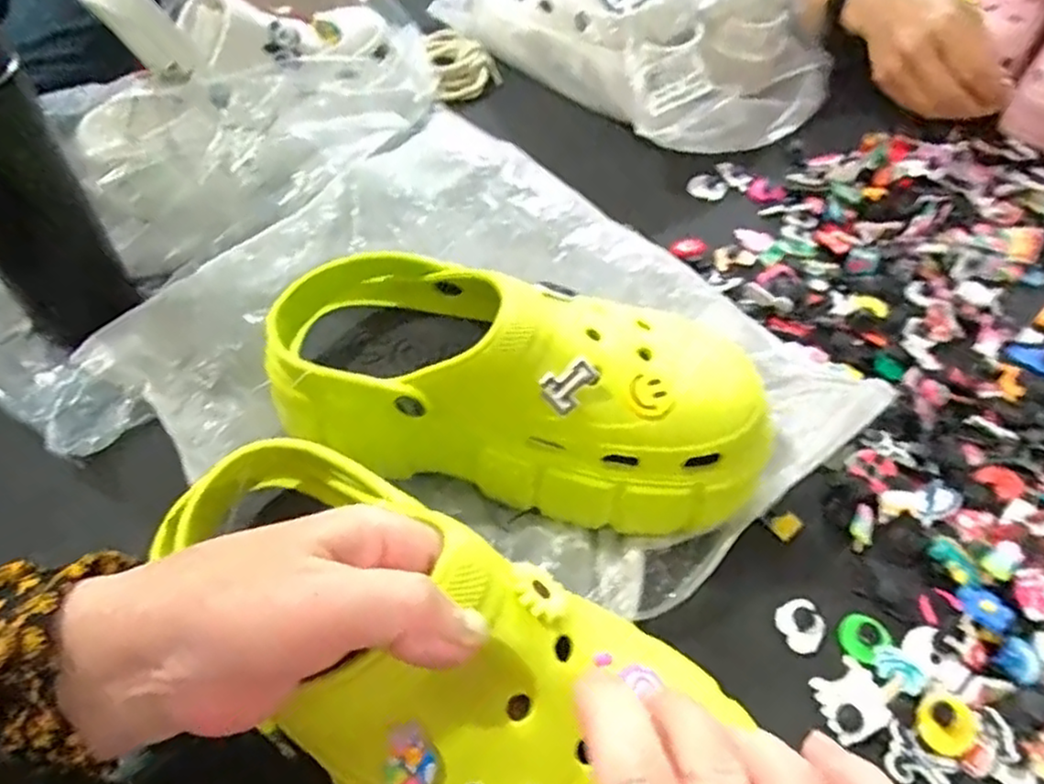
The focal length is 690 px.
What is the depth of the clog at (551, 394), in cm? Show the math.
Endpoints: (264, 336), (771, 454)
True span ≈ 26.8 cm
Span in the image = √((771 - 264)² + (454 - 336)²) = 521 px
Distance from the camera = focal length · true span / span in the image = 690 · 26.8 / 521 = 35.5 cm
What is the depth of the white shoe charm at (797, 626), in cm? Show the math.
Endpoints: (786, 602), (817, 651)
True span ≈ 2.9 cm
Span in the image = √((817 - 786)² + (651 - 602)²) = 58 px
Distance from the camera = focal length · true span / span in the image = 690 · 2.9 / 58 = 34.5 cm
